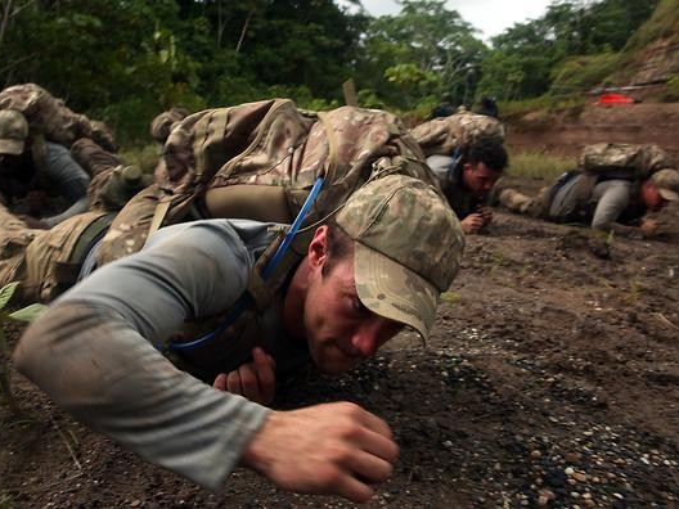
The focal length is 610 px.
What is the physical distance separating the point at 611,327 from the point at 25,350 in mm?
2683

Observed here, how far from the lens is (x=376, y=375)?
7.16 ft

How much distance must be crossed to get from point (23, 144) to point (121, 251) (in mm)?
2310

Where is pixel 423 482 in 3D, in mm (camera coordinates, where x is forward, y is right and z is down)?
(1683, 229, 624)

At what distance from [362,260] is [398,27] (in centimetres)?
2951

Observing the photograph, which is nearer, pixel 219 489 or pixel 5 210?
pixel 219 489

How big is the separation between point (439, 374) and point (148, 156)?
4.72 m

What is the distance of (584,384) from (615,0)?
24.7 m

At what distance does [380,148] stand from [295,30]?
19.7 m

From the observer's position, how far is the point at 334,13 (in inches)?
915

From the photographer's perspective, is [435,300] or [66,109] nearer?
[435,300]

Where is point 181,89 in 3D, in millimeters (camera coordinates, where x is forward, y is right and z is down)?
(9027, -2376, -2492)

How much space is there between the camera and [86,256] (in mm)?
2291

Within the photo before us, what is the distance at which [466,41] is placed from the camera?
95.3 ft

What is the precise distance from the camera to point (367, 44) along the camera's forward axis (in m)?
25.4

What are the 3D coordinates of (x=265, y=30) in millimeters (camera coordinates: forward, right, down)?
(19831, -2433, -7362)

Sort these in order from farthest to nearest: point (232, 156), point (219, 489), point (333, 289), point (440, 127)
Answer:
1. point (440, 127)
2. point (232, 156)
3. point (333, 289)
4. point (219, 489)

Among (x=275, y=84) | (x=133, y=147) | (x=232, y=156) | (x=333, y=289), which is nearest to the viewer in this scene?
(x=333, y=289)

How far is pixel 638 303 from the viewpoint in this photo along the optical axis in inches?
135

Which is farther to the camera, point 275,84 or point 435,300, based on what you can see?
point 275,84

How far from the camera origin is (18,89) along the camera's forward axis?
3929 millimetres

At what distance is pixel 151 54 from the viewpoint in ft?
27.4

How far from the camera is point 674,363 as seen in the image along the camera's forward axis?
2.62 metres
